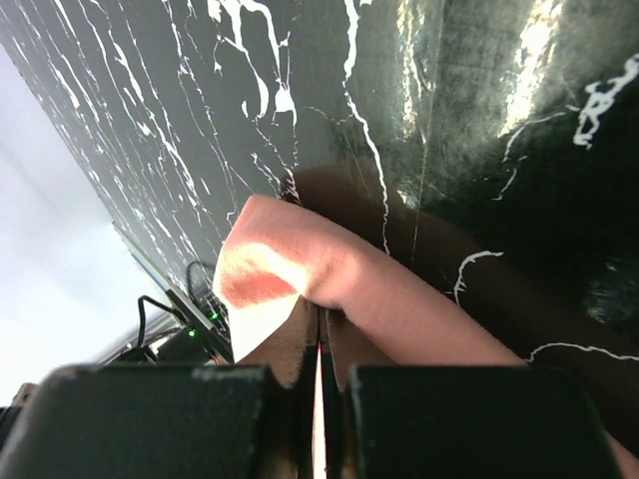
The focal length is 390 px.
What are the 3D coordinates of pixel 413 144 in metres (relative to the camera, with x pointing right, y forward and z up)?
(0.020, 0.087, 0.022)

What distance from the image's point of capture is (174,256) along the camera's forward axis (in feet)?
1.375

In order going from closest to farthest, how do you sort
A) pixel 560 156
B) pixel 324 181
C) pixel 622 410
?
1. pixel 560 156
2. pixel 622 410
3. pixel 324 181

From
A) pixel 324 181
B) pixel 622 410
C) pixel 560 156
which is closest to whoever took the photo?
pixel 560 156

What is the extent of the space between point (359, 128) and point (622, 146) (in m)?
0.055

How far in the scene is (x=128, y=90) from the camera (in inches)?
8.37

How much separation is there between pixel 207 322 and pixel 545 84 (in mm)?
542

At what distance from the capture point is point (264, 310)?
0.497 feet

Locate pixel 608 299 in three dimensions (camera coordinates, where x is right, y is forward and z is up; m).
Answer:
(0.054, 0.073, -0.011)

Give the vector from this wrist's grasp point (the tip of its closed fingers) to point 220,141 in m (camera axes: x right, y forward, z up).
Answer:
(-0.041, 0.012, 0.062)

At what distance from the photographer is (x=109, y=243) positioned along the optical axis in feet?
2.392

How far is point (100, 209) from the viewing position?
68.4cm

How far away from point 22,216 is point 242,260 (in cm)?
64.0

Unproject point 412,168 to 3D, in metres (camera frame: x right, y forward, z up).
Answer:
(0.021, 0.091, 0.018)

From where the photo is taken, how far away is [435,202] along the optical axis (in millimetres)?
92

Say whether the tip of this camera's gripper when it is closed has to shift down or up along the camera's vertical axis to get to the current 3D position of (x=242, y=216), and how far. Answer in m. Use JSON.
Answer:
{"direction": "up", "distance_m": 0.030}

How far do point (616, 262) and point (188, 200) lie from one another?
230 mm

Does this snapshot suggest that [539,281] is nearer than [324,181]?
Yes

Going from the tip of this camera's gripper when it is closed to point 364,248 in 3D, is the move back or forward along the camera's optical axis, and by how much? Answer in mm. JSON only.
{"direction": "back", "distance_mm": 36}

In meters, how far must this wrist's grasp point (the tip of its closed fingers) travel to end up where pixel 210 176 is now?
0.088

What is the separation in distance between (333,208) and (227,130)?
0.189 ft

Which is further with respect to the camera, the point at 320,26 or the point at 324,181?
the point at 324,181

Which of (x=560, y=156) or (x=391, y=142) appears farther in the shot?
(x=391, y=142)

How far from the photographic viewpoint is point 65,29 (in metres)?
0.235

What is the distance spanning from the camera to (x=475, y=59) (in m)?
0.066

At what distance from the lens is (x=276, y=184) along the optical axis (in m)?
0.147
